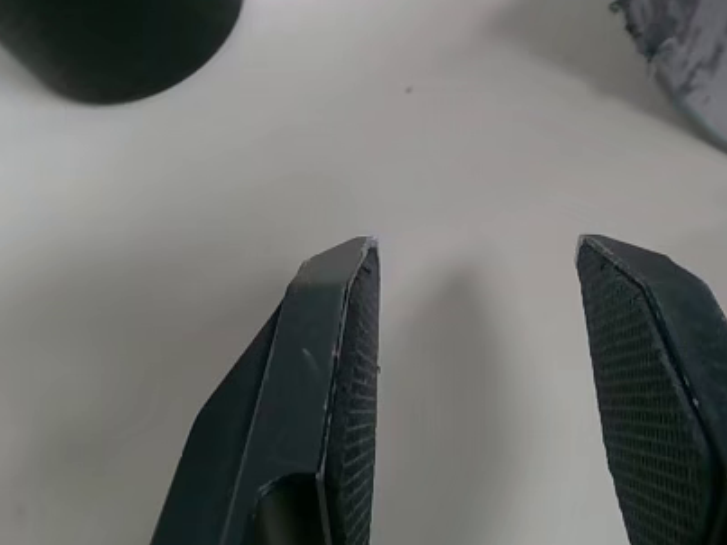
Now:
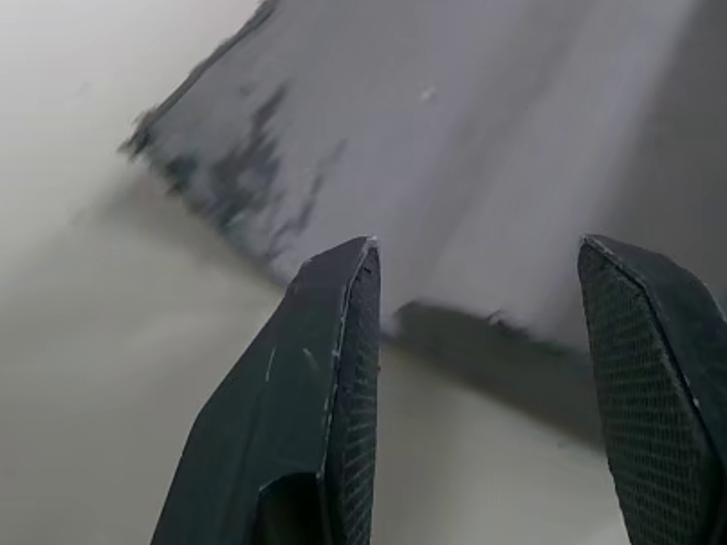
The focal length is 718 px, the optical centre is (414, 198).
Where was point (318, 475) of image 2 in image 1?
on the gripper
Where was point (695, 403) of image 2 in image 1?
on the gripper
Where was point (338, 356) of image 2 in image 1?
on the gripper
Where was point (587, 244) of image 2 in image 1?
on the gripper
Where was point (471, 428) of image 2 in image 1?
out of view
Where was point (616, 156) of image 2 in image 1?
out of view
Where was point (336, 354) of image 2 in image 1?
on the gripper
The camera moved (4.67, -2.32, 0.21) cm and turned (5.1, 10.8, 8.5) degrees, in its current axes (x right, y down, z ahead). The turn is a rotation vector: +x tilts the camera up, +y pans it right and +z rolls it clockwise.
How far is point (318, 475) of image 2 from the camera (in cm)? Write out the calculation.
Same point in image 1: it moves with the camera, so can't triangulate
Depth by eye: about 6.0 cm
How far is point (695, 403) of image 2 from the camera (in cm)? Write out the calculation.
Same point in image 1: it moves with the camera, so can't triangulate
Depth by eye: about 6.6 cm
